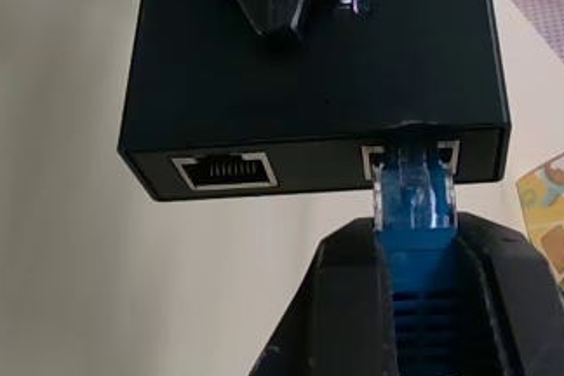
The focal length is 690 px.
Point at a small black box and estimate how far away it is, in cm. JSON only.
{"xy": [232, 114], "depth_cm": 10.9}
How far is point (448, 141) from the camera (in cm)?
10.9
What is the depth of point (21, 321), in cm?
17.7
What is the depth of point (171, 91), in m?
0.112
